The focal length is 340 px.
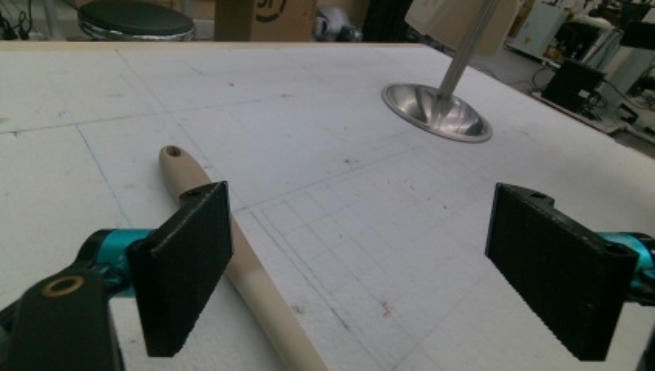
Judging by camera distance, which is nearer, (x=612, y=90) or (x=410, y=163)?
(x=410, y=163)

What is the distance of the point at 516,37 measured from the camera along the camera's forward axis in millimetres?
3753

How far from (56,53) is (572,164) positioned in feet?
1.885

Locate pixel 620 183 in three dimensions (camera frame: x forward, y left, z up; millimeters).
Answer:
(408, -359, 3)

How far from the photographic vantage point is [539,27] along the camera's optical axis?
3580 mm

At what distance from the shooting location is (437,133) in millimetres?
376

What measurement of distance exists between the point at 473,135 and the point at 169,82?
335 mm

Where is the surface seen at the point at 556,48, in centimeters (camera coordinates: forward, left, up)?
(363.4, -250.4, 149.3)

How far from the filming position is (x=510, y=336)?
19.2 cm

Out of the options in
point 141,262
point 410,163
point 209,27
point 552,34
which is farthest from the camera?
point 552,34

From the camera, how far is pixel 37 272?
0.154 meters

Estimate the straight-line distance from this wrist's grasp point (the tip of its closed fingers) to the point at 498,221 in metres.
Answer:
0.043

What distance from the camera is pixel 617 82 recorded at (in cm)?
272.8

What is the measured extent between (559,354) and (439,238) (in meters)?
0.094

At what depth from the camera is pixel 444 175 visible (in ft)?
1.029

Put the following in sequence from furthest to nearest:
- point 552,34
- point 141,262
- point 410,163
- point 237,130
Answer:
1. point 552,34
2. point 410,163
3. point 237,130
4. point 141,262

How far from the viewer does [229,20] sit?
1.733 m

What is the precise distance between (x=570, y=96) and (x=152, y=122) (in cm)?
312.7

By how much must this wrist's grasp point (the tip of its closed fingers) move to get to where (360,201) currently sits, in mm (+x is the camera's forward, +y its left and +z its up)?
(139, -15, -5)

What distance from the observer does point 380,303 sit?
187 millimetres

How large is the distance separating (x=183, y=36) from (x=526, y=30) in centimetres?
392.9

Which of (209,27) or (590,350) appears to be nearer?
(590,350)

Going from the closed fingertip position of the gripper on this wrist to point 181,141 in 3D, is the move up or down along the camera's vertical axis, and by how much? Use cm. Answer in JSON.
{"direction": "up", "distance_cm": 4.1}

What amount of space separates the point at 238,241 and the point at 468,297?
0.470ft

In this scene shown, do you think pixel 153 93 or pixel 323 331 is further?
pixel 153 93

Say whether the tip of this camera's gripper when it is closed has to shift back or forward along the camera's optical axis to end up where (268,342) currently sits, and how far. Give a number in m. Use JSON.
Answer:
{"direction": "forward", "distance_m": 0.042}

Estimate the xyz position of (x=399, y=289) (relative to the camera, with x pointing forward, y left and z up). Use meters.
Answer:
(0.197, -0.042, -0.062)
